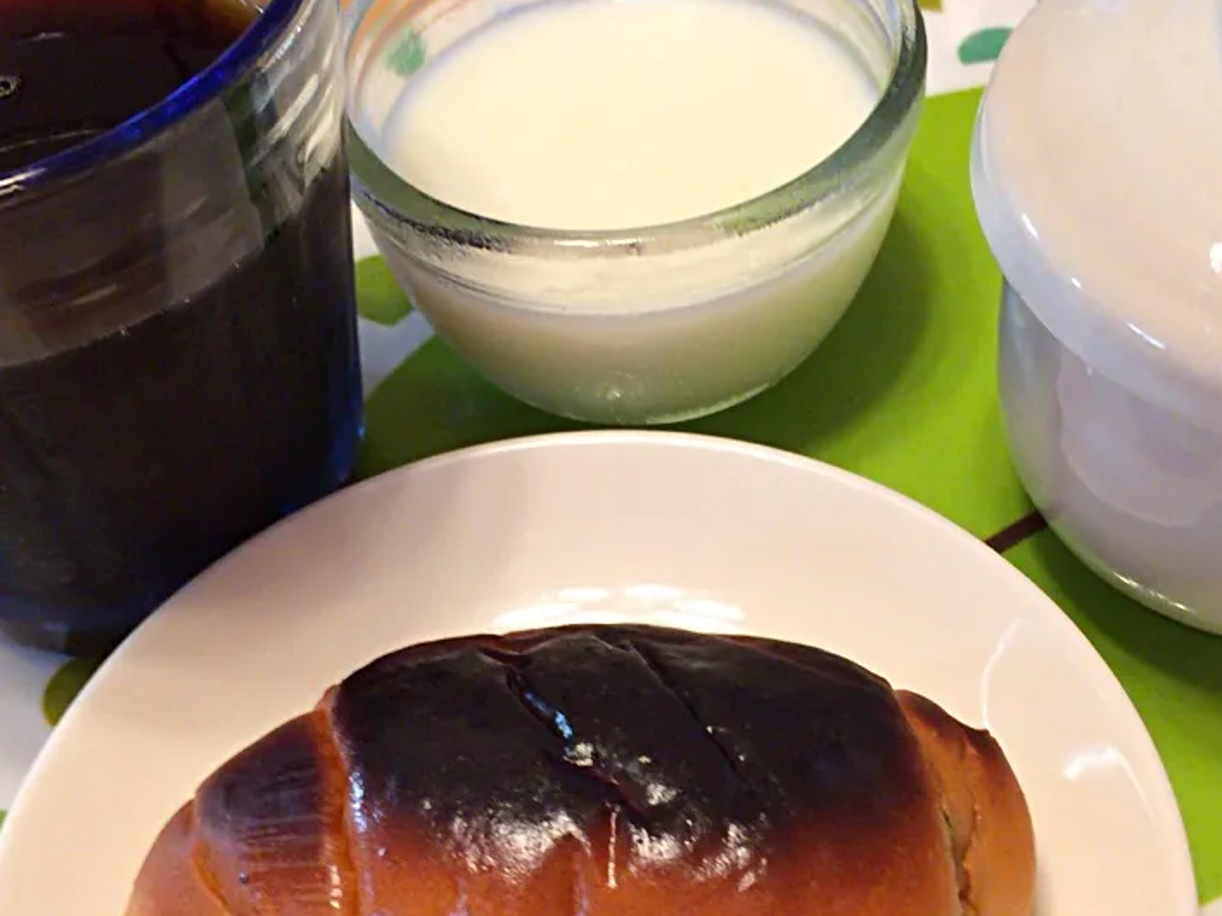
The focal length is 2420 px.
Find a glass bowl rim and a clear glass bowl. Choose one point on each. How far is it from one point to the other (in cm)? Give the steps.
Glass bowl rim: at (680, 229), depth: about 35.1 cm
Clear glass bowl: at (662, 273), depth: about 35.8 cm
Gap in the image plane: about 0.6 cm
Depth gap = 35.8 - 35.1 = 0.7 cm
Distance = sqrt(gap in the image plane^2 + depth gap^2) = sqrt(0.6^2 + 0.7^2) = 0.9 cm
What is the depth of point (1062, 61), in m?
0.326
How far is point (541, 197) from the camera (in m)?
0.380
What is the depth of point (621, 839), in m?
0.294
